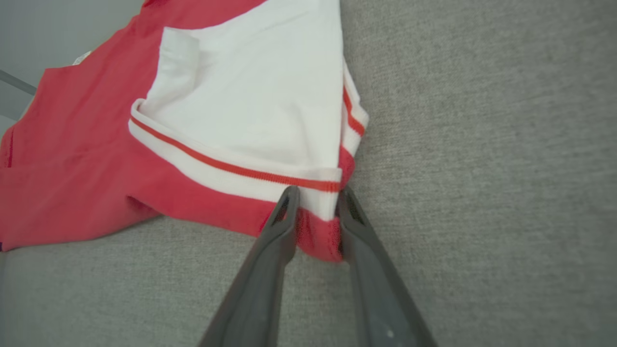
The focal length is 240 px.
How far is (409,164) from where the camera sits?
0.099 m

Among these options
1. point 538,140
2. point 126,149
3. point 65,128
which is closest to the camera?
point 538,140

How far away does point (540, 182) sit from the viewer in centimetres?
8.0

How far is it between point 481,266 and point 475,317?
1.7 centimetres

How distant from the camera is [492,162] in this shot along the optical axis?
87 mm

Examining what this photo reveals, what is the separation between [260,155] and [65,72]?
35.8cm

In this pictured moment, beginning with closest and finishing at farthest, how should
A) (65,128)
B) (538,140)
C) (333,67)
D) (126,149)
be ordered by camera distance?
(538,140) < (333,67) < (126,149) < (65,128)

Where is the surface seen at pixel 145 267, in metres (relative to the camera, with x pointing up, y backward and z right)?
(-0.057, -0.140, -0.098)

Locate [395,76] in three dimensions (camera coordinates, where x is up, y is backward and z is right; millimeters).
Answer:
(46, -114, 42)

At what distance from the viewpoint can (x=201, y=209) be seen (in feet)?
0.404

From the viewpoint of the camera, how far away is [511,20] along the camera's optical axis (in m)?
0.101

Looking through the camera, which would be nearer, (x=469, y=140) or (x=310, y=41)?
(x=469, y=140)

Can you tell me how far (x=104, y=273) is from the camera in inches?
6.04

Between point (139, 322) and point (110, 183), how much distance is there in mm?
96

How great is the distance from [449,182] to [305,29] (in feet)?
0.361

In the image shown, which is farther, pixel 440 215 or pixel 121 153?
pixel 121 153

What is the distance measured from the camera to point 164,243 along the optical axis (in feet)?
0.455

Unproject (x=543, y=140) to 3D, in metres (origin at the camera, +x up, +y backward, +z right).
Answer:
(0.012, -0.083, 0.085)

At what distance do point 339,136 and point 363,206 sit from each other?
0.105 ft

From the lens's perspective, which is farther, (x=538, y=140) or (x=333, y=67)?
(x=333, y=67)

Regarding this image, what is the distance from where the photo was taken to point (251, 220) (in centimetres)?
11.0

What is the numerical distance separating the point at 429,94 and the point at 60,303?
0.926ft

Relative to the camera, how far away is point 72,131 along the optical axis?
0.726 ft
